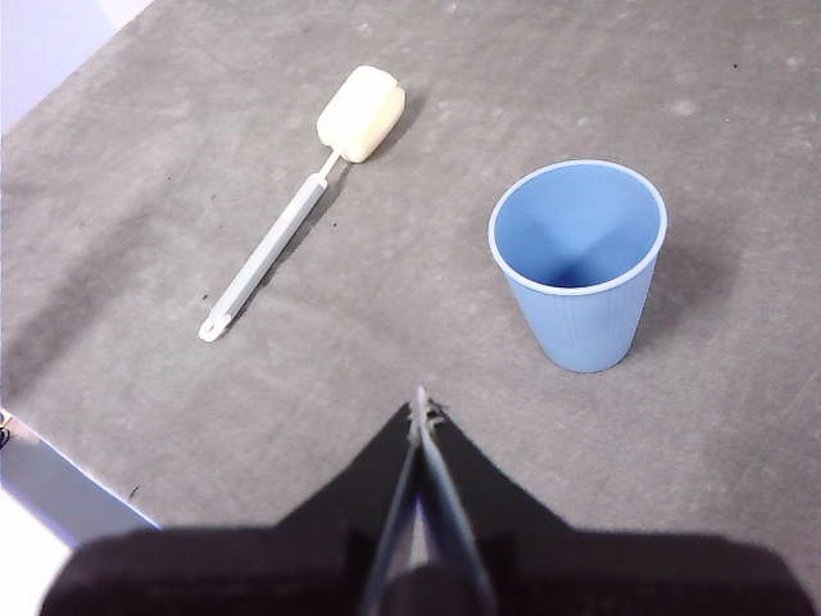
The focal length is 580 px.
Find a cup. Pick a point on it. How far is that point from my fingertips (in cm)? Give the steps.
Where the fingertips would meet: pixel (420, 417), depth ≈ 13.4 cm
Cup: pixel (580, 257), depth ≈ 34.2 cm
Forward = object depth − fingertip depth = 34.2 − 13.4 = 20.8 cm
Right of the fingertips ≈ 9.5 cm
Down from the fingertips ≈ -5.5 cm
Total distance = √(forward² + right² + down²) = √(20.8² + 9.5² + (-5.5)²) = 23.5 cm
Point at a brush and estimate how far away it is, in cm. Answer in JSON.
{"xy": [289, 218], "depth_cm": 48.7}
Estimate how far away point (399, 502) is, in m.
0.095
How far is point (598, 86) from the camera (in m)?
0.484
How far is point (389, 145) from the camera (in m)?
0.519
